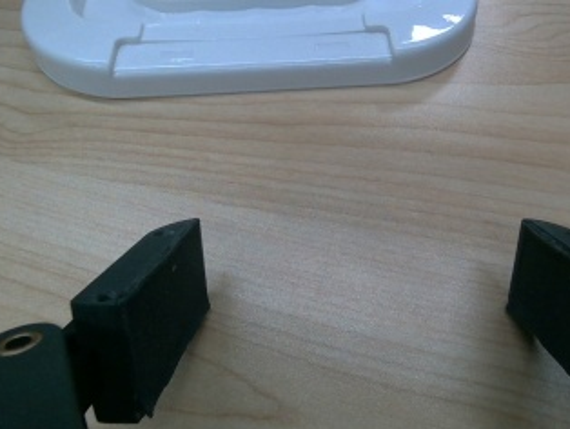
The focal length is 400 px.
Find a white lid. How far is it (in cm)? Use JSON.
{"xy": [251, 42], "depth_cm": 13.6}
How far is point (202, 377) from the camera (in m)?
0.09
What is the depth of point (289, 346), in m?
0.10
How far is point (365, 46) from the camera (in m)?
0.14
